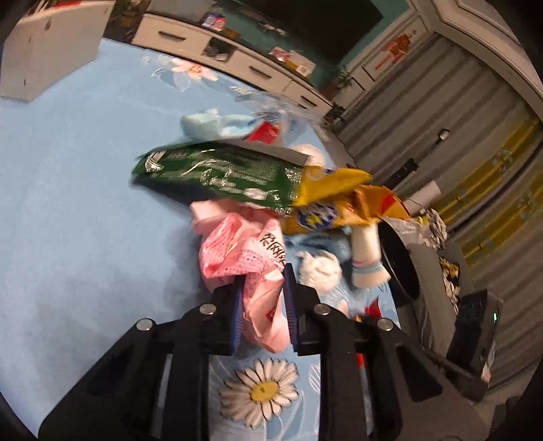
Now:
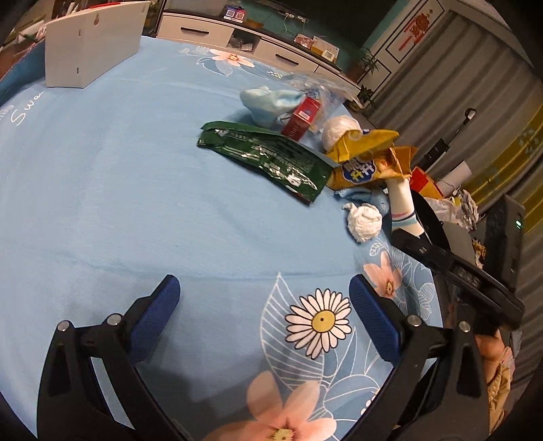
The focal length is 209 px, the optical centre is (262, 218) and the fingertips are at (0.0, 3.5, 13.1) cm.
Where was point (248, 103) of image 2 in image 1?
[188, 131]
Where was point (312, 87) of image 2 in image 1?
[271, 110]
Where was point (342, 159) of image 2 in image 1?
[298, 203]
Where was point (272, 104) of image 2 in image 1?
[216, 133]
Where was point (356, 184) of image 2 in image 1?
[313, 230]
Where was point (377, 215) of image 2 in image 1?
[335, 269]
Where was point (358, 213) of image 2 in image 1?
[313, 266]
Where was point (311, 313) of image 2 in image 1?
[249, 386]
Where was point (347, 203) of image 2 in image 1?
[300, 251]
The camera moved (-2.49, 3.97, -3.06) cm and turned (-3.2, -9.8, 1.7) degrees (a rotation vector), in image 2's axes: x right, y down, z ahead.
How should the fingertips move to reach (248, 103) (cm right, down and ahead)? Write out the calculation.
Match in image 1: (188, 131)
Lens distortion: too large to triangulate
Estimated depth ≈ 20.8 cm
Right of the camera ≈ -1.6 cm
Down from the camera ≈ -12.8 cm
Offset = (right, down, depth) - fingertips = (-1.6, -12.8, 20.8) - (0.0, 3.5, 13.1) = (-1.6, -16.3, 7.7) cm
Would the fingertips close on that exact spot? no
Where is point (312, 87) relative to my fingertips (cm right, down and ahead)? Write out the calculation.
Match in image 1: (271, 110)
Lens distortion: too large to triangulate
Estimated depth ≈ 22.7 cm
Right of the camera ≈ 6.4 cm
Down from the camera ≈ -17.0 cm
Offset = (right, down, depth) - fingertips = (6.4, -17.0, 22.7) - (0.0, 3.5, 13.1) = (6.4, -20.5, 9.6) cm
Would the fingertips close on that exact spot? no
